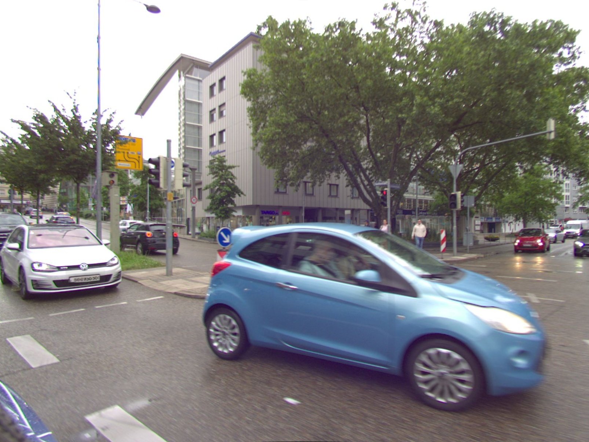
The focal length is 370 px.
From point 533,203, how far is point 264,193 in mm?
38569

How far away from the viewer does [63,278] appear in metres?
7.42

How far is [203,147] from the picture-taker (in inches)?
1890

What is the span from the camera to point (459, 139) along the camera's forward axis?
31.8 metres

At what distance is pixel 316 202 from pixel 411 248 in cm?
3943

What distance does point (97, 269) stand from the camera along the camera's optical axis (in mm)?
7819

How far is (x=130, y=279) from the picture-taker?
954cm

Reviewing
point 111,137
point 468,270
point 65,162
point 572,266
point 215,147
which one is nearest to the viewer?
point 468,270

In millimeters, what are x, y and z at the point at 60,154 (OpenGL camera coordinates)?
(-10073, 2762, -16126)

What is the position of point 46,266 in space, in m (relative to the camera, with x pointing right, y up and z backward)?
(-4.86, -0.87, -7.37)

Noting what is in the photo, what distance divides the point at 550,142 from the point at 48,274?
23.1 m

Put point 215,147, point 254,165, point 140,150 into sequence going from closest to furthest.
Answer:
point 140,150 < point 254,165 < point 215,147

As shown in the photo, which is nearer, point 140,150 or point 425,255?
point 425,255

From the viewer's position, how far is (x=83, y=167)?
54.1 ft

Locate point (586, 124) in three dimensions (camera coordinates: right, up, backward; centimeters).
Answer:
(2433, 780, -2985)

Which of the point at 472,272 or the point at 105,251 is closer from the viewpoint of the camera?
the point at 472,272

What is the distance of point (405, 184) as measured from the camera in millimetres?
31502

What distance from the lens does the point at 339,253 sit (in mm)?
4809

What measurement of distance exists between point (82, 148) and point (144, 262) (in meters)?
7.49

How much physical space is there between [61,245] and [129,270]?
9.35ft

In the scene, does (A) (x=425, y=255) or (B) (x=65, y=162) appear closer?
(A) (x=425, y=255)

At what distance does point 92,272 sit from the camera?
7684mm

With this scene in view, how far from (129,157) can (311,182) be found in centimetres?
2089
